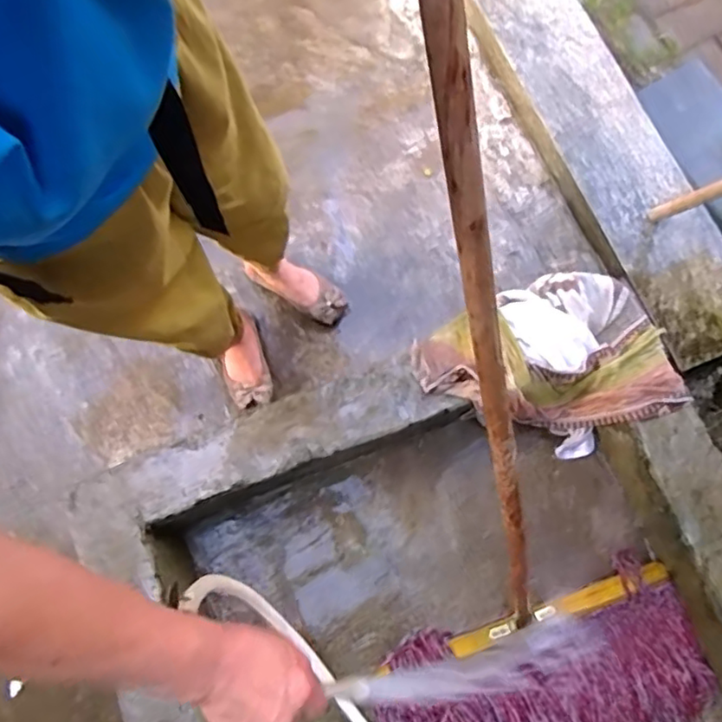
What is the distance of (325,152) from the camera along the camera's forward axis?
4.526ft

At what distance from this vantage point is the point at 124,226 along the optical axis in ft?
1.839

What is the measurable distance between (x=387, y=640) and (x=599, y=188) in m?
0.944

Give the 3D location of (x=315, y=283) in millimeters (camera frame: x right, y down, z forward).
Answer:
(-92, -157, 1241)

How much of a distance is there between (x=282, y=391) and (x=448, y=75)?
895 mm

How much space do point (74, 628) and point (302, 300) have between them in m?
0.925

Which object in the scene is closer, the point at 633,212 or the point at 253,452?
the point at 253,452

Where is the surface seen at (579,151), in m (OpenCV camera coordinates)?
(0.433, -0.414, 1.213)

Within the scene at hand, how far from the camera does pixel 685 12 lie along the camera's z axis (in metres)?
1.486

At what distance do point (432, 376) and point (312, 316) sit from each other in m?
0.331

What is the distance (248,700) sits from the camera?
43.5 cm

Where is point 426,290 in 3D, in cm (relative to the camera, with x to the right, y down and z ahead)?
(13.6, -14.6, 127.1)

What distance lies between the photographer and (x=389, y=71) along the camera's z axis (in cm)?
141.5

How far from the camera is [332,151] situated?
137.6 cm

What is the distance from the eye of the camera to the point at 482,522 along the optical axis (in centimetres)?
116.6

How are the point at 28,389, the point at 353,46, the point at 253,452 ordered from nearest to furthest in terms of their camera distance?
the point at 253,452, the point at 28,389, the point at 353,46

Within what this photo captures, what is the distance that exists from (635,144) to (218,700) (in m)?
1.197

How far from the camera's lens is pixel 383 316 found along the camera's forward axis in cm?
127.5

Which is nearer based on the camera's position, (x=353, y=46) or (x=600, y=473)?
(x=600, y=473)

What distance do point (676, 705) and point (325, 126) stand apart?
1330 millimetres

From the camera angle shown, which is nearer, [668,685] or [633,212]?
[668,685]

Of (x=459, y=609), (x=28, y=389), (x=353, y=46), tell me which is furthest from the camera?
(x=353, y=46)

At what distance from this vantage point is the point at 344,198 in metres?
1.350
